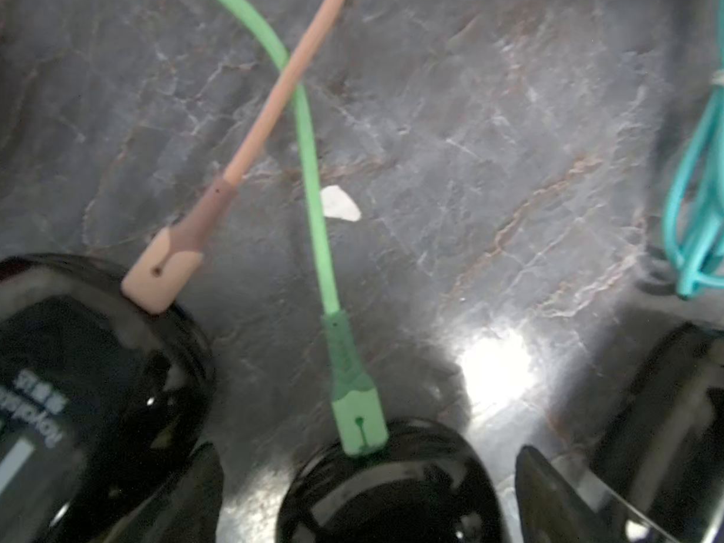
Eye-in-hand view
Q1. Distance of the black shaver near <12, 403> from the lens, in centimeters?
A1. Roughly 7.4 centimeters.

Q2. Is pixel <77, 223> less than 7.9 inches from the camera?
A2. yes

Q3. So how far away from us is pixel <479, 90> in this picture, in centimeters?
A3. 10.5 centimeters, roughly.

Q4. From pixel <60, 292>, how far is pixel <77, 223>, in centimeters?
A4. My estimate is 2.2 centimeters.

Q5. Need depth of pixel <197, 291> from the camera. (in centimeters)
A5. Looks like 10.2 centimeters.

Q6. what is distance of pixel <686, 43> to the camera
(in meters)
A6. Roughly 0.110 meters from the viewpoint.

